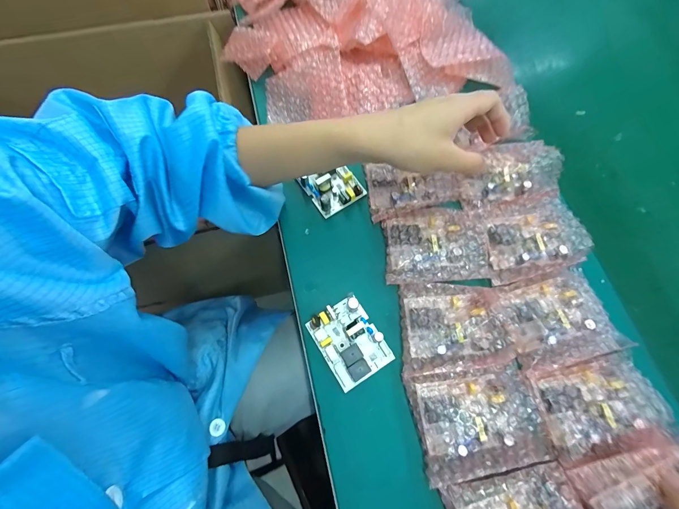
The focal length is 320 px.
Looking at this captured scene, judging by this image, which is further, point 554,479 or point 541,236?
point 541,236

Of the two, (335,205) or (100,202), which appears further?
(335,205)

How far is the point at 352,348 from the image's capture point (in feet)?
1.052

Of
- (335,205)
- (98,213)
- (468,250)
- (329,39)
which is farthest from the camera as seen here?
(329,39)

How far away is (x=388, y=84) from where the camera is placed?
43.8cm

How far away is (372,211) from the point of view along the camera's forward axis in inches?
15.13

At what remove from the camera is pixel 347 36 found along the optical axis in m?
0.425

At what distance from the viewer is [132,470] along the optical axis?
26.9cm

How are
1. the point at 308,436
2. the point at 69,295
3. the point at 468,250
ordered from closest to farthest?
the point at 69,295 < the point at 468,250 < the point at 308,436

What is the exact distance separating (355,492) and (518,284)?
27.1 centimetres

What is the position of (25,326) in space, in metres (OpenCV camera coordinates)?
(-0.200, 0.046, 0.203)

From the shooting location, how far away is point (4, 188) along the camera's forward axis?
7.36 inches

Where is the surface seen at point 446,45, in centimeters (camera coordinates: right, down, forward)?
(15.2, -29.7, 45.3)

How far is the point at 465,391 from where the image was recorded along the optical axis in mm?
308

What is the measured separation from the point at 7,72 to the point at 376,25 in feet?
2.040

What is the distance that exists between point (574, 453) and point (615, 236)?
28.9cm

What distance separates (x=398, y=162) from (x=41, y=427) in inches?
12.51

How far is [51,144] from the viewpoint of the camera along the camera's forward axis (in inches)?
9.75

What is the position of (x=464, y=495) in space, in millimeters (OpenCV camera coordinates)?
(111, 215, 284)

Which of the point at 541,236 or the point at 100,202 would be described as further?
the point at 541,236

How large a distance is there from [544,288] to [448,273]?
10.0 centimetres

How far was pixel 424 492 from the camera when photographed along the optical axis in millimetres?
294

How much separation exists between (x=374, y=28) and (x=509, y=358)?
416 mm
